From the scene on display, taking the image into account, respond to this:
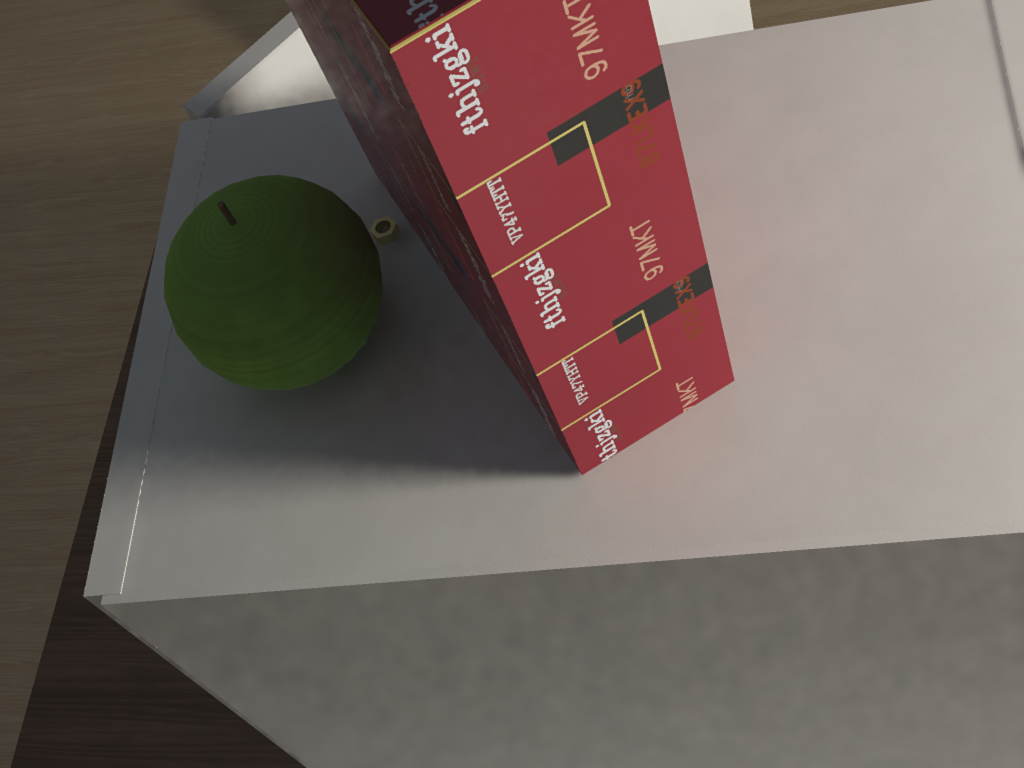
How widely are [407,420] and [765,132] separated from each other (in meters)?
0.17

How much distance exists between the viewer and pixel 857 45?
1.750 feet

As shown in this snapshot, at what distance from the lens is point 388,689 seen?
555 mm

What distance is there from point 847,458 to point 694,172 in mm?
135

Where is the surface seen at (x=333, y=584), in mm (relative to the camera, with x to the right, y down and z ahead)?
(-61, 68, 468)

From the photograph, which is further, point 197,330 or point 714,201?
point 714,201

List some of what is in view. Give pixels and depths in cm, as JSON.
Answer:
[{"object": "nut", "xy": [383, 225], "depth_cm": 54.4}]

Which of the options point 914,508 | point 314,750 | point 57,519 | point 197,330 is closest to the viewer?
point 914,508

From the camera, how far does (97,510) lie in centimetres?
132.1

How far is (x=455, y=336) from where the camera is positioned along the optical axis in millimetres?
509

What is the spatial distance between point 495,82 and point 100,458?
111.7 centimetres

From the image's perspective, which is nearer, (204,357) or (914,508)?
(914,508)

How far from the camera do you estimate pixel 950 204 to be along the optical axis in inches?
19.08

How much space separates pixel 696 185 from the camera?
51.8 cm

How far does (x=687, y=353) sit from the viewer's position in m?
0.44

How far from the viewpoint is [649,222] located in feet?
1.26

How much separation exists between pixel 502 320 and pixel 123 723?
906mm

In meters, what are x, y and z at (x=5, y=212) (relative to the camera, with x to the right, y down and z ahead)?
(-0.984, -0.333, 2.674)
